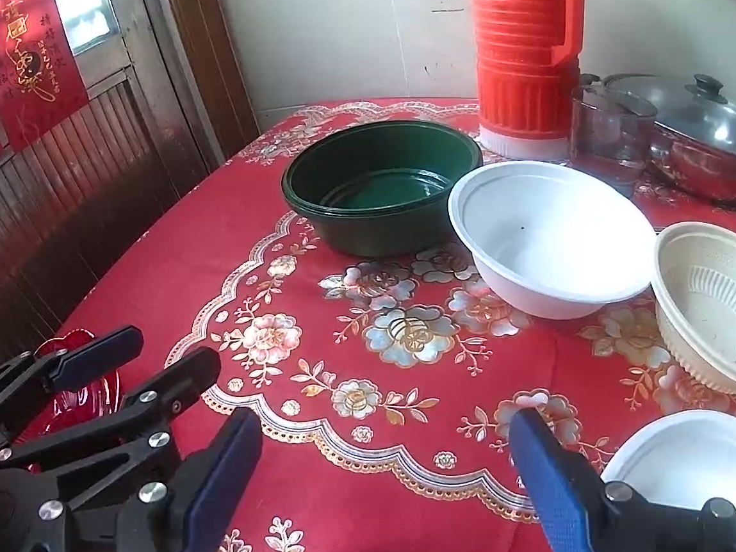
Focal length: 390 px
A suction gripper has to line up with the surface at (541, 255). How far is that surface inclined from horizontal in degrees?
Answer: Roughly 9°
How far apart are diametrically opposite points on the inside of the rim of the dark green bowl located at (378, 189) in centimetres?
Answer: Roughly 16.4 cm
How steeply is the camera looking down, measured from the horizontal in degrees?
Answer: Roughly 42°
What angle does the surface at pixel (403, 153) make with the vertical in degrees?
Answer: Roughly 10°
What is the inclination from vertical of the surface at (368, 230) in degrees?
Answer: Roughly 21°
